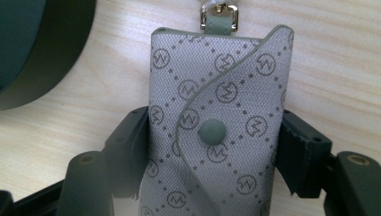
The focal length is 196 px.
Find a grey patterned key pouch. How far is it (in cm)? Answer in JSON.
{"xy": [216, 111], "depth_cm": 6.7}
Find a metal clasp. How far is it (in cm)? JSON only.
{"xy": [218, 14], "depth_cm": 7.8}
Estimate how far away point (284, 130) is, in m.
0.073
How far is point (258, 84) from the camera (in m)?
0.067
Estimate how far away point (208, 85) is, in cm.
6.6
